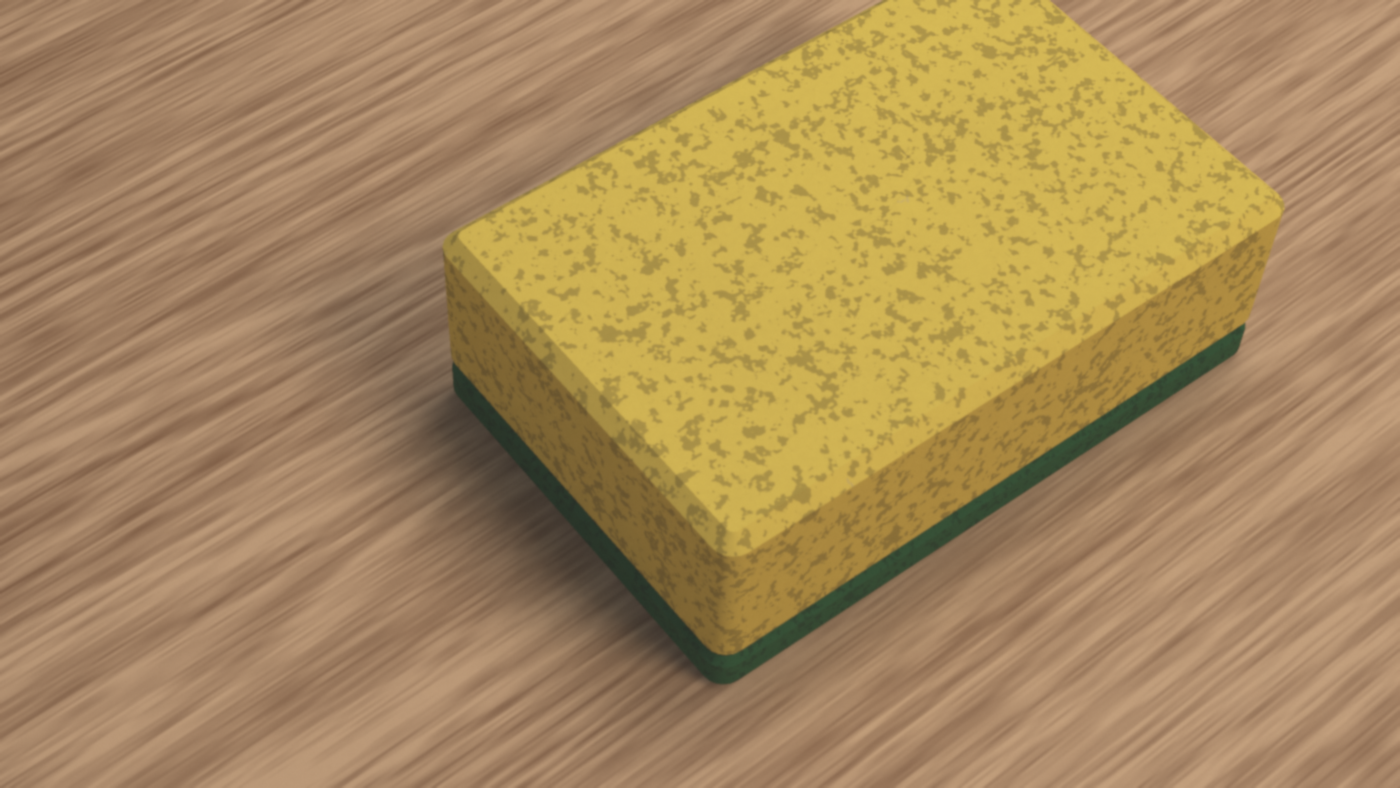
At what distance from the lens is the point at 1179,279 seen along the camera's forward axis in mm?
311

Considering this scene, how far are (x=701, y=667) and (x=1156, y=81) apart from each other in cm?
12.3

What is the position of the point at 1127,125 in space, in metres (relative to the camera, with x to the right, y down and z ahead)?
(0.055, -0.035, 0.324)

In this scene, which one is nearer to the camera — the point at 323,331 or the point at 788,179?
the point at 788,179

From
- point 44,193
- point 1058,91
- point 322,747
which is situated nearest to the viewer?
point 322,747

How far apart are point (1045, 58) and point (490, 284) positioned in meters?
0.081

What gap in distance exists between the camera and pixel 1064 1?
382mm

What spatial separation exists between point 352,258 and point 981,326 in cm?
9.4

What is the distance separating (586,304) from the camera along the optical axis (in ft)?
0.995

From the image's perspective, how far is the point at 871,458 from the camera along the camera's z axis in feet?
0.957

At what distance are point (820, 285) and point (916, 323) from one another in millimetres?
13

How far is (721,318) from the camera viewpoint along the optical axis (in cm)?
30.3

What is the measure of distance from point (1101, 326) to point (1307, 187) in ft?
0.230

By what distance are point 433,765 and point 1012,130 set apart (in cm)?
10.8

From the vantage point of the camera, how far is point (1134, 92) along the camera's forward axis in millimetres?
327

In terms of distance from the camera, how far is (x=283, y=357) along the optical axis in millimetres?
336

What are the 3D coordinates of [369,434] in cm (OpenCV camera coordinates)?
(-4.3, 0.5, 32.9)

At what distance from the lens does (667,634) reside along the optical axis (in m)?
0.311

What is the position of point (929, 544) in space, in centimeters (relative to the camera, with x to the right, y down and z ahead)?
(2.9, 1.9, 31.7)

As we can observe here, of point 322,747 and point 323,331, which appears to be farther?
point 323,331

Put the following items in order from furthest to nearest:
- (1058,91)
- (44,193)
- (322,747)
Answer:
(44,193) → (1058,91) → (322,747)

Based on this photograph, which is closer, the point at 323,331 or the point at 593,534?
the point at 593,534

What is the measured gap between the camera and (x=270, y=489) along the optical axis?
1.061 ft
